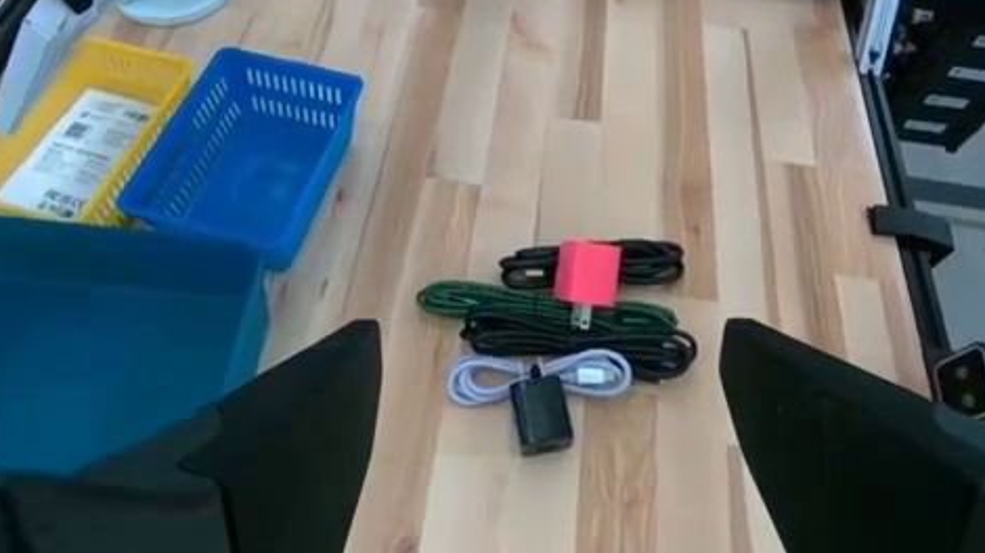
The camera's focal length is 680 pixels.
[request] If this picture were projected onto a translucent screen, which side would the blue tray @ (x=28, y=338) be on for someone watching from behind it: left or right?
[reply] right
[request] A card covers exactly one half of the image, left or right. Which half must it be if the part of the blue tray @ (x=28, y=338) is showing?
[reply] right
